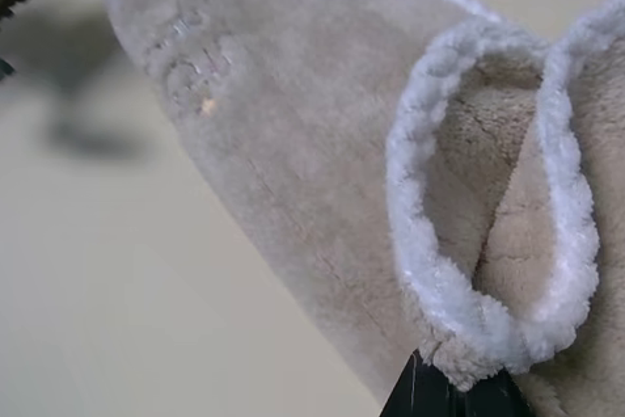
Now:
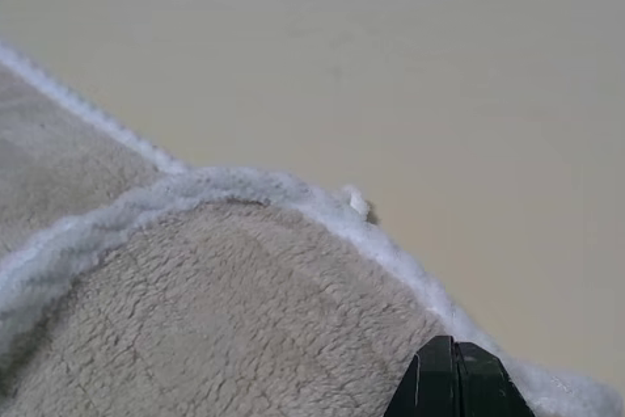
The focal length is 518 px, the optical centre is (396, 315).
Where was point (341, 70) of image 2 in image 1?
out of view
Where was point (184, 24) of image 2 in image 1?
out of view
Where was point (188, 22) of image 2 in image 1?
out of view
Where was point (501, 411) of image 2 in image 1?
on the gripper
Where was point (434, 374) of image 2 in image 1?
on the gripper
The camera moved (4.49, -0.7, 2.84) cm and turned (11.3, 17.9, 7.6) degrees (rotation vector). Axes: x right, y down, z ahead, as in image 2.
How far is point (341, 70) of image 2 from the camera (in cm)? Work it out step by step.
In image 1: out of view, so can't triangulate
Depth by eye ≈ 23.1 cm
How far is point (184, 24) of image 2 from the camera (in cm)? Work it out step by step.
In image 1: out of view, so can't triangulate
Depth by eye ≈ 26.8 cm
